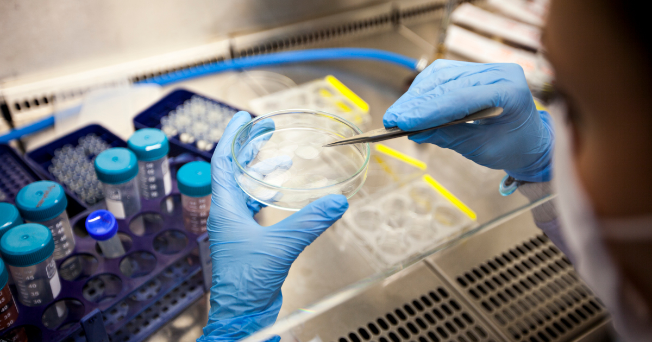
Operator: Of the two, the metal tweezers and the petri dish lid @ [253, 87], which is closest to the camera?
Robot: metal tweezers
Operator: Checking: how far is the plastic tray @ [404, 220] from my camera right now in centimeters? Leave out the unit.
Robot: 45.1
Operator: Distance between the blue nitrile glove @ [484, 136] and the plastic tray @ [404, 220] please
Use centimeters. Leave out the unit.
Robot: 13.2
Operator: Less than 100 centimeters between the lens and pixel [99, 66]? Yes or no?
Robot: Yes
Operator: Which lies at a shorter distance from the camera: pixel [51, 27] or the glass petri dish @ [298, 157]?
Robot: glass petri dish @ [298, 157]
